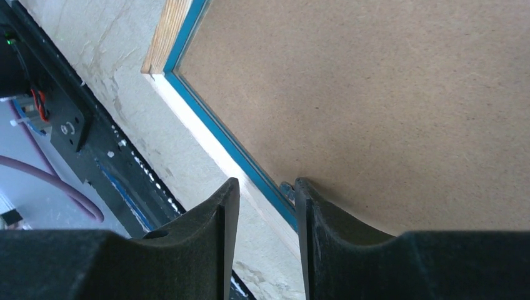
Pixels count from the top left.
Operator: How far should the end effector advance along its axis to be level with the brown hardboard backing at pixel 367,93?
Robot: approximately 12mm
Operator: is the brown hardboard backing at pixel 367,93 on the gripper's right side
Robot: yes
